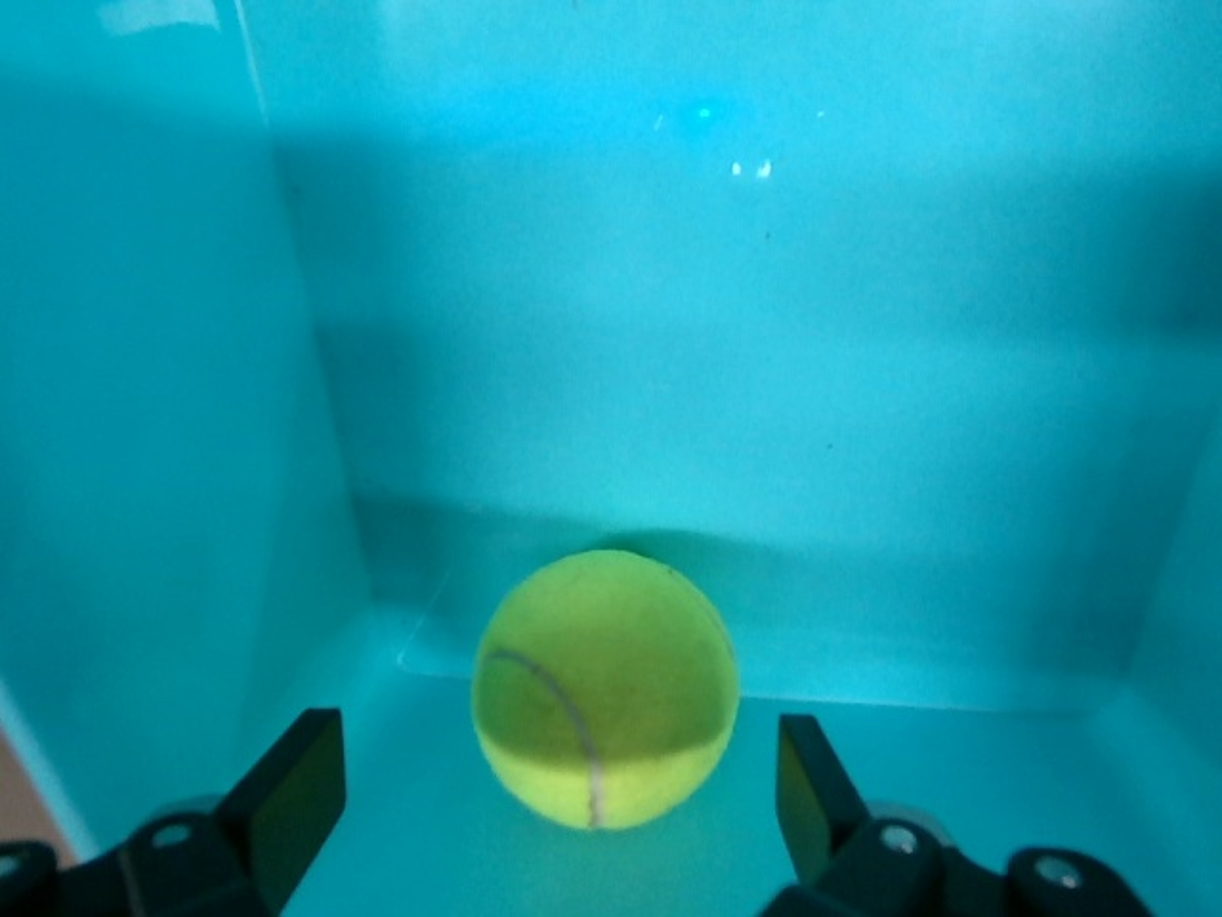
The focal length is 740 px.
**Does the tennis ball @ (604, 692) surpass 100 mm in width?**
Nope.

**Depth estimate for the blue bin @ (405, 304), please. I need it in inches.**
7.2 in from the camera.

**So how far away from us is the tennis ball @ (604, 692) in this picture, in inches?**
It's roughly 6.4 in from the lens.

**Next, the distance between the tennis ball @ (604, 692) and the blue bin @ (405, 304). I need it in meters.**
I'd say 0.104 m.

